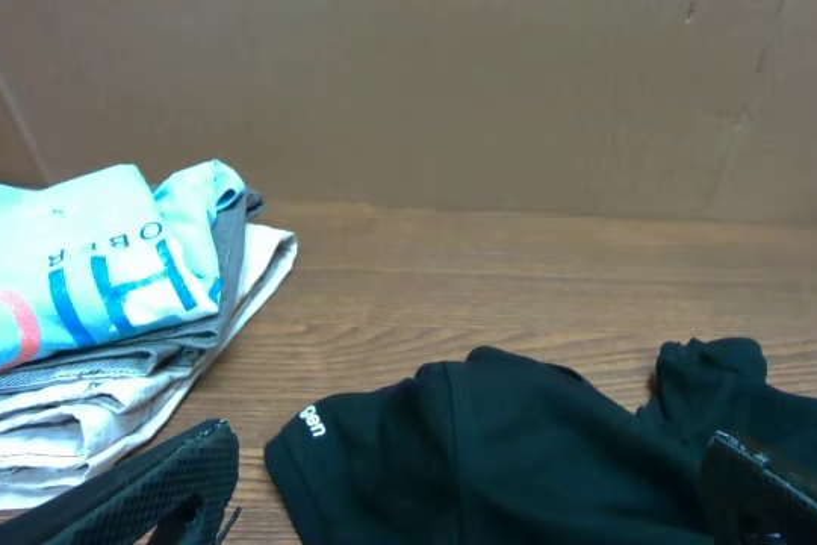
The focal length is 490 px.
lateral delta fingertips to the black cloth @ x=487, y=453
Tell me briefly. From here, 0.7 cm right.
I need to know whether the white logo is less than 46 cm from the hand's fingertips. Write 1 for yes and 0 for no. 1
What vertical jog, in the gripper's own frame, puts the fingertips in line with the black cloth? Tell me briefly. Roughly 9.1 cm down.
